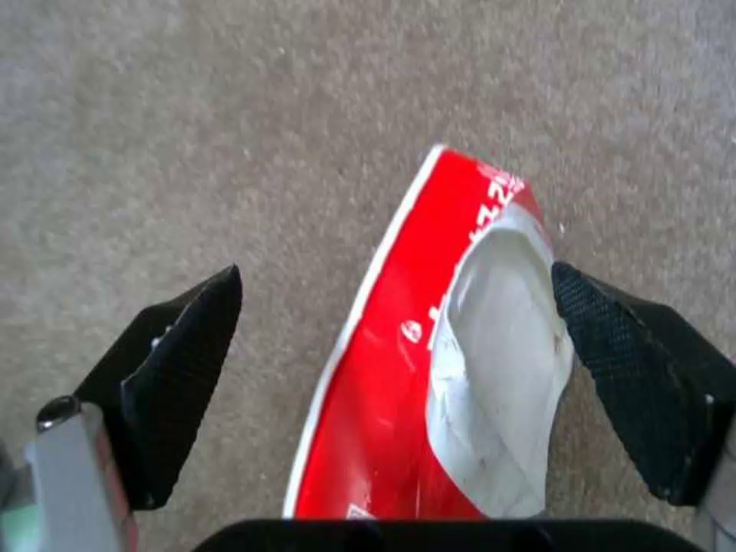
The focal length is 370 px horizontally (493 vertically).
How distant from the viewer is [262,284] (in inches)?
7.35

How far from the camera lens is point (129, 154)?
8.41 inches

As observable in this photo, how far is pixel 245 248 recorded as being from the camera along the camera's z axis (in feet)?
0.633

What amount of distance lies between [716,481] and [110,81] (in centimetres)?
30.3

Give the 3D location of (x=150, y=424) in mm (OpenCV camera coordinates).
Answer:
(-45, 23, 75)

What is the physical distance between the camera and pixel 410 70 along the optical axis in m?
0.226

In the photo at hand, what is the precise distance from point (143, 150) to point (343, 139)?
11.6 cm

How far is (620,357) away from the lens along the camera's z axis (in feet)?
0.295

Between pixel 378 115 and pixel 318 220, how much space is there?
6.1 centimetres

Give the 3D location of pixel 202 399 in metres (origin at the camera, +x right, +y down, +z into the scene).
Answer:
(-0.044, 0.024, 0.096)

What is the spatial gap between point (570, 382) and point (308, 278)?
5.00 inches

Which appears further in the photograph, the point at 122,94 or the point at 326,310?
the point at 122,94

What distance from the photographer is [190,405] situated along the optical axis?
0.090 m

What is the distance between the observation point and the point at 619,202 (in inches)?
7.64

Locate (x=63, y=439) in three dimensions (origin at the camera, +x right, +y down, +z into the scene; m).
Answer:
(-0.053, 0.021, 0.063)

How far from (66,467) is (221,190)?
15.8cm

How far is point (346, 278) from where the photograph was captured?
0.610ft

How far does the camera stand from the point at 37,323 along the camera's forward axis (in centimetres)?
18.3

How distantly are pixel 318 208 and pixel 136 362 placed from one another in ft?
0.423

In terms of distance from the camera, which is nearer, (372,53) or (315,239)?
(315,239)
